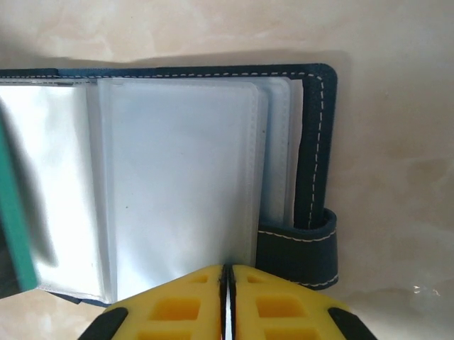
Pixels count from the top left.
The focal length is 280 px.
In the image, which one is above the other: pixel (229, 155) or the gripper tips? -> Pixel (229, 155)
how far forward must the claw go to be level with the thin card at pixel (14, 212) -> 3 centimeters
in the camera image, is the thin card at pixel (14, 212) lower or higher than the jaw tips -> Higher
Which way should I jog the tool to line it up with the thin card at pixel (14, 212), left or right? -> Left
